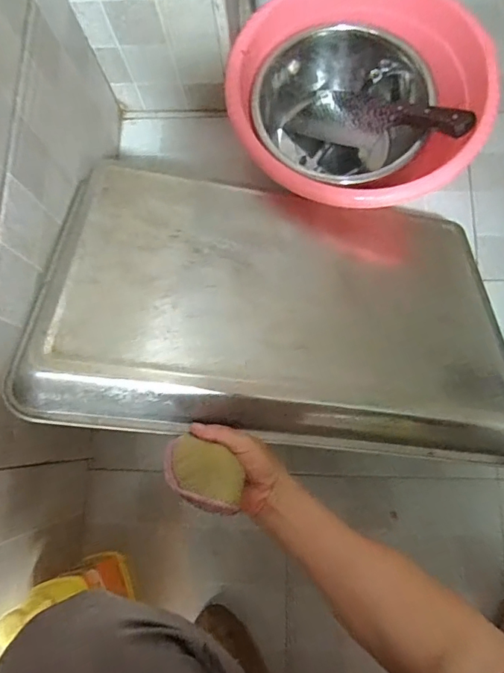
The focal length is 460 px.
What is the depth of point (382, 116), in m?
0.69
